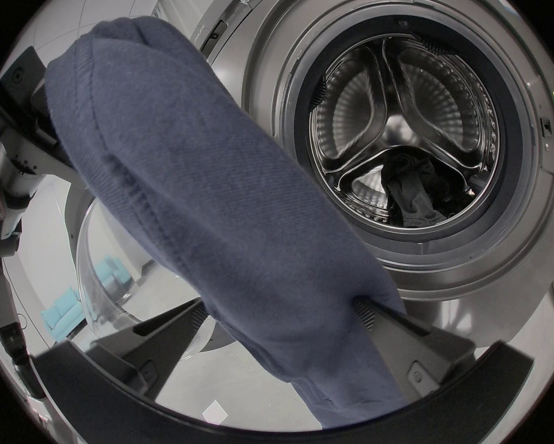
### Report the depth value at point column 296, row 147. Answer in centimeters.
Close to 21.2 centimeters.

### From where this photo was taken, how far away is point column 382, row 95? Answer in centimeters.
Looks like 27.1 centimeters.

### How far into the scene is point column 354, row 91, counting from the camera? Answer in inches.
Somewhere near 12.5 inches.

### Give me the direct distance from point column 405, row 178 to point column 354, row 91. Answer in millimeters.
269 millimeters or so.

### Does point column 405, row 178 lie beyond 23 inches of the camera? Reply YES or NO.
NO.

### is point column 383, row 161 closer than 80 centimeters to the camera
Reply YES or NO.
YES.

